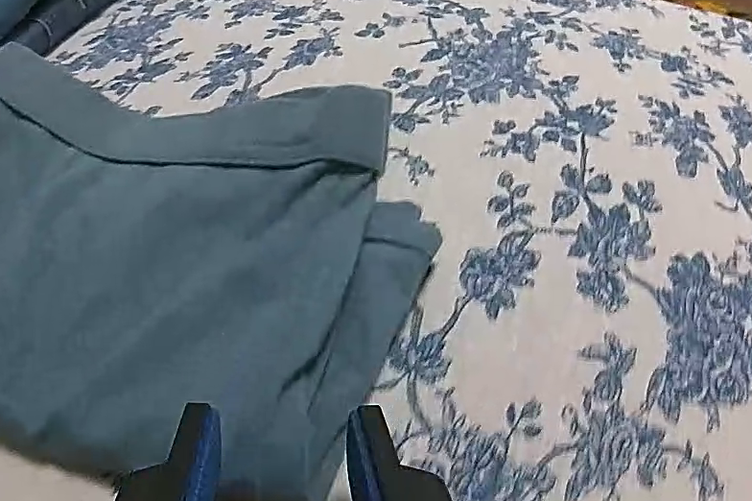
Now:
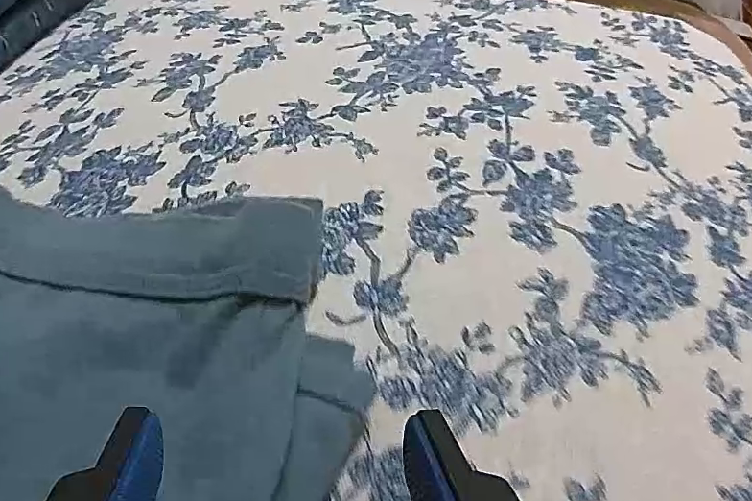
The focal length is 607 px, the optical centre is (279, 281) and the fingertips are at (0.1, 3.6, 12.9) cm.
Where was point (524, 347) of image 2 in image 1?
[576, 434]
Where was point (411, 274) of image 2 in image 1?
[457, 331]
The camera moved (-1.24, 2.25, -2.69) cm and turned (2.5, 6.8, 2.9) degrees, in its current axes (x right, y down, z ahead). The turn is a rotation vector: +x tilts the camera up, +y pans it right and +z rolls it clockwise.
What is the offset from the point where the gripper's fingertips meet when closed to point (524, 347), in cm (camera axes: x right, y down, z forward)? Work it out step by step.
Match in image 1: (576, 434)
Lens distortion: too large to triangulate
Depth by eye ≈ 17.6 cm
Right of the camera ≈ 7.6 cm
Down from the camera ≈ 2.1 cm
Offset = (right, down, depth) - fingertips = (7.6, 2.1, 17.6) - (0.1, 3.6, 12.9) = (7.5, -1.5, 4.7) cm
Between the fingers? no
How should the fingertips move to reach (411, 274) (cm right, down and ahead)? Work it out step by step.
Match in image 1: (457, 331)
Lens distortion: small
With the camera's turn undone = (457, 331) rotated by (-2.5, -6.8, -2.9) degrees = (385, 349)
Disparity in y = 349 - 274 = 75 px
Pixels from centre = 349 - 281 = 68 px
Depth = (focal length × move down - pixels from centre × move ahead) / disparity = (607 × 2.25 - 68 × (-2.69)) / 75 = (1365.75 - (-182.92)) / 75 = 1548.67 / 75 = 20.6 cm
Right of the camera = (x - centre x) × depth / focal length = (411 - 279) × 20.6 / 607 = 4.5 cm
Down from the camera = (y - centre y) × depth / focal length = (274 - 281) × 20.6 / 607 = -0.2 cm
Offset = (right, down, depth) - fingertips = (4.5, -0.2, 20.6) - (0.1, 3.6, 12.9) = (4.4, -3.8, 7.7) cm
Between the fingers? no
